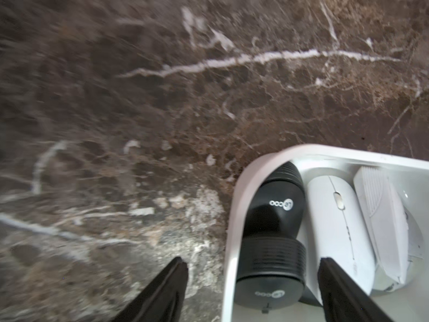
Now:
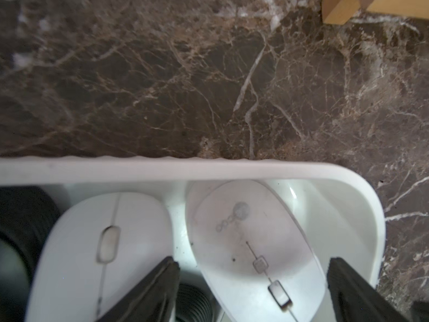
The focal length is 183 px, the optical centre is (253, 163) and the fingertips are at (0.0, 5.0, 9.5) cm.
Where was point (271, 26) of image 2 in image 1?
[415, 95]
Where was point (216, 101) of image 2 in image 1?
[382, 126]
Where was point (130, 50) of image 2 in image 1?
[357, 89]
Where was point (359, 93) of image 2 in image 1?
out of view
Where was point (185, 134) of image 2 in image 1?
[363, 139]
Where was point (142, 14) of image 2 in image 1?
[367, 75]
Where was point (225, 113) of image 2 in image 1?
[383, 134]
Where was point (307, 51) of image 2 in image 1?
[428, 112]
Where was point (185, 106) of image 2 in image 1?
[368, 124]
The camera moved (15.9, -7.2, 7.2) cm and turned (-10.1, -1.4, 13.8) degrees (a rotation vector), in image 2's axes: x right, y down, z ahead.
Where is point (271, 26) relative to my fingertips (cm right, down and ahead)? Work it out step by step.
Match in image 1: (415, 95)
Lens distortion: small
Without the rotation = (415, 95) rotated by (10.1, 1.4, -13.8) degrees = (414, 9)
Shift in x = 414 − 271 = 143 px
Pixels from centre = 414 − 253 = 161 px
Depth = (focal length × move right − pixels from centre × move ahead) / shift = (183 × 15.9 − 161 × 7.2) / 143 = (2909.7 − 1159.2) / 143 = 1750.5 / 143 = 12.2 cm
Right of the camera ≈ 1.2 cm
Down from the camera ≈ -8.5 cm
From the fingertips = (right, down, depth) − fingertips = (1.2, -8.5, 12.2) − (0.0, 5.0, 9.5) = (1.2, -13.5, 2.7) cm
Between the fingers? no
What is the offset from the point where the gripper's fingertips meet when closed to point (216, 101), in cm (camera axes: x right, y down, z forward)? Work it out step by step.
Match in image 1: (382, 126)
Lens distortion: small
Without the rotation = (382, 126) rotated by (10.1, 1.4, -13.8) degrees = (380, 56)
Shift in x = 380 − 216 = 164 px
Pixels from centre = 380 − 253 = 127 px
Depth = (focal length × move right − pixels from centre × move ahead) / shift = (183 × 15.9 − 127 × 7.2) / 164 = (2909.7 − 914.4) / 164 = 1995.3 / 164 = 12.2 cm
Right of the camera ≈ -2.4 cm
Down from the camera ≈ -3.8 cm
From the fingertips = (right, down, depth) − fingertips = (-2.4, -3.8, 12.2) − (0.0, 5.0, 9.5) = (-2.4, -8.8, 2.7) cm
Between the fingers? no
